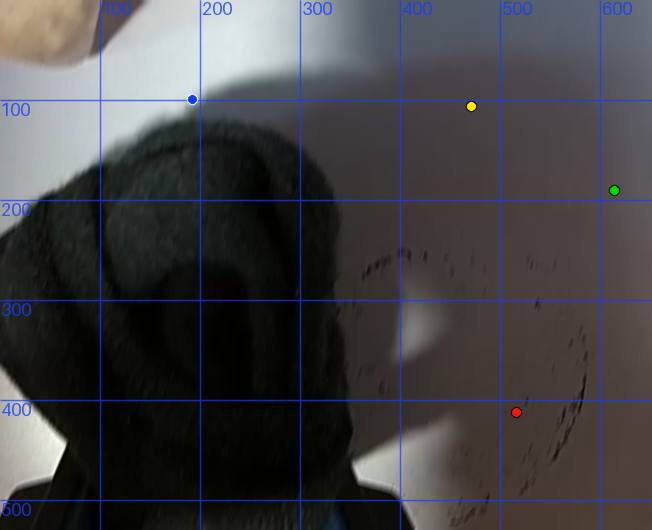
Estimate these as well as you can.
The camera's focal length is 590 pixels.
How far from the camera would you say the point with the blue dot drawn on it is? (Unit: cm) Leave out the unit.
11.2
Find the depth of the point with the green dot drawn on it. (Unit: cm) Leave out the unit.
12.4
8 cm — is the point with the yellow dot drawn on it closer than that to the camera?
no
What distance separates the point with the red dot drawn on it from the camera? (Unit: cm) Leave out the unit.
13.3
